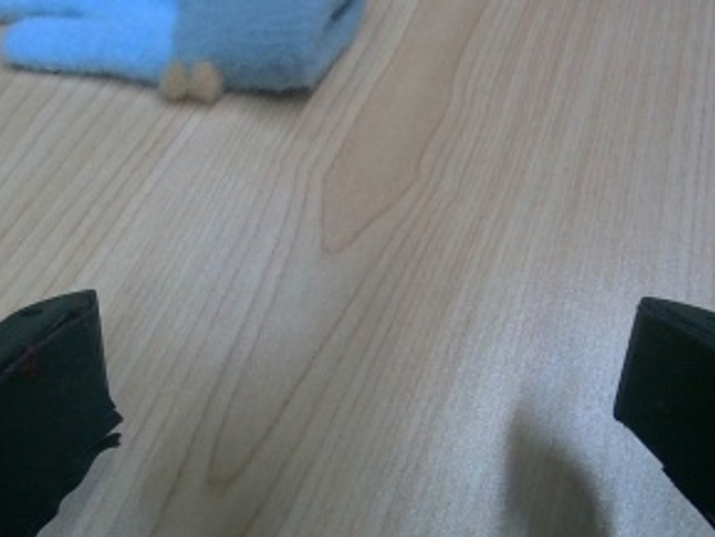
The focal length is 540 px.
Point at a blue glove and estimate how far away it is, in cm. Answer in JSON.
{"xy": [201, 45], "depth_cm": 15.0}
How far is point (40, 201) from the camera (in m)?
0.141
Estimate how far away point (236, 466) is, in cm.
10.5
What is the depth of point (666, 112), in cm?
15.0
